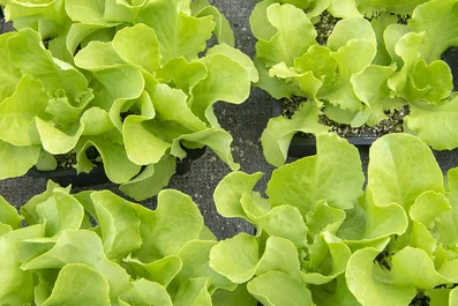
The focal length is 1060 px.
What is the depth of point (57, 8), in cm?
76.0
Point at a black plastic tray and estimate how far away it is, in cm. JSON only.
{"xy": [99, 172], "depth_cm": 78.8}
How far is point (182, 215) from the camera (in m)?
0.70
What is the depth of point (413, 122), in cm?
76.7
